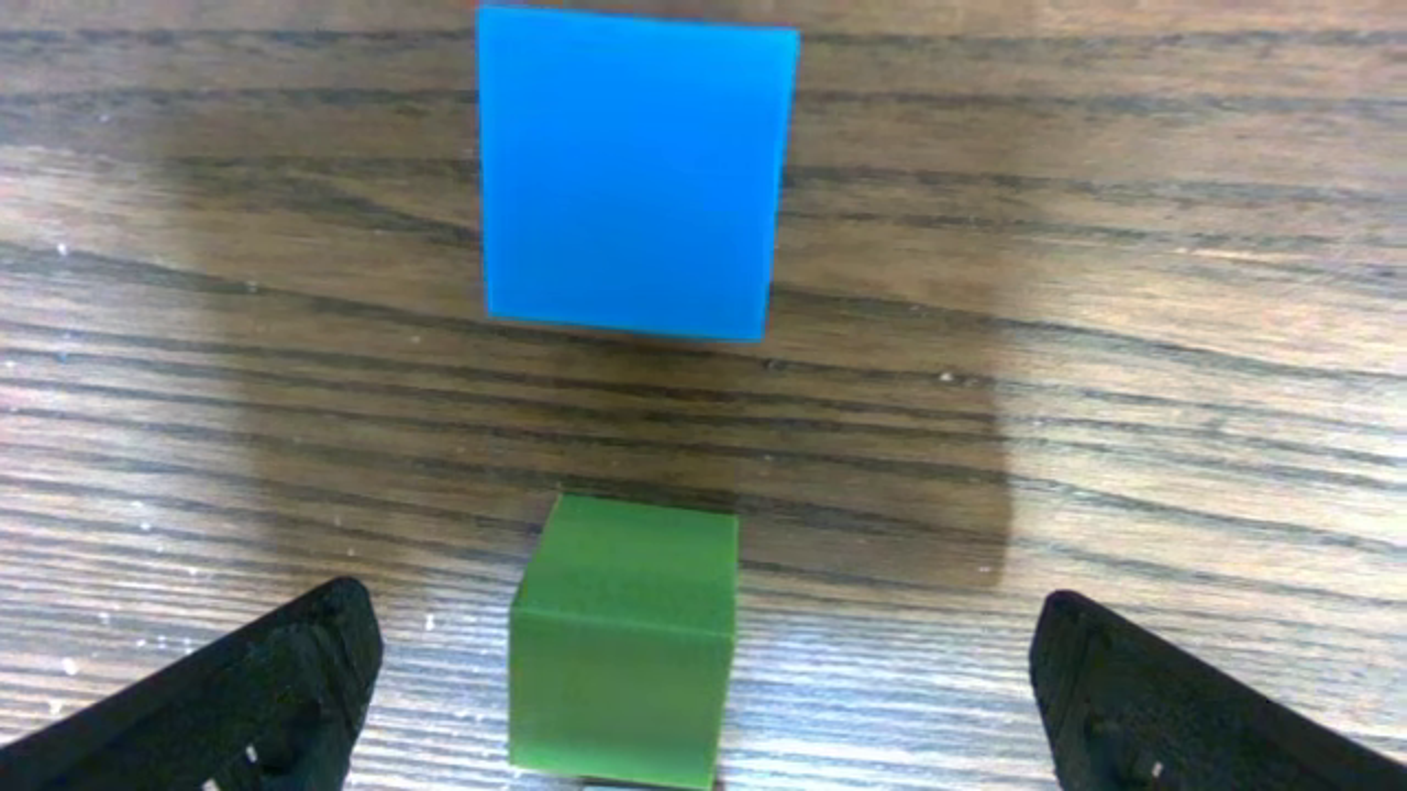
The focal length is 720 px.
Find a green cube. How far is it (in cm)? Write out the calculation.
Location: (623, 618)
Edge pixels: (511, 628), (729, 653)
Size in pixels = sqrt((729 - 511)**2 + (653 - 628)**2) = 219 px
Physical size ~ 2.5 cm
Distance = focal length * physical size / size in pixels = 720 * 2.5 / 219 = 8.2 cm
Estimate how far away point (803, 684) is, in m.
0.12
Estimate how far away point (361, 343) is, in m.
0.10
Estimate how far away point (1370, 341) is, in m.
0.09
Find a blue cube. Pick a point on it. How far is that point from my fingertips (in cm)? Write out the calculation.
Where the fingertips would meet: at (707, 616), depth ~ 9.8 cm
Blue cube: at (632, 106), depth ~ 6.1 cm
Forward = object depth - fingertip depth = 6.1 - 9.8 = -3.7 cm
Right of the fingertips ~ -0.7 cm
Down from the fingertips ~ -5.4 cm
Distance = sqrt(forward**2 + right**2 + down**2) = sqrt((-3.7)**2 + (-0.7)**2 + (-5.4)**2) = 6.6 cm
